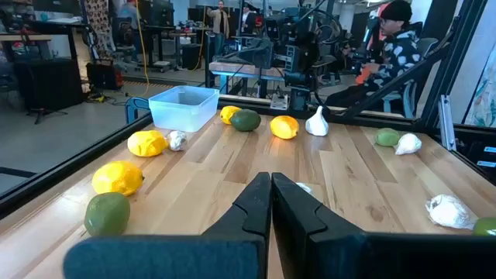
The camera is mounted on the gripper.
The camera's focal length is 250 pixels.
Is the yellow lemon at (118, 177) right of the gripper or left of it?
left

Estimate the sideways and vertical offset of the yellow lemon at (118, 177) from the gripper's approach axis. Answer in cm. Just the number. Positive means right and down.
(-18.7, 10.4)

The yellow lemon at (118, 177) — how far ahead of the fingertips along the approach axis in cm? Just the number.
20.0

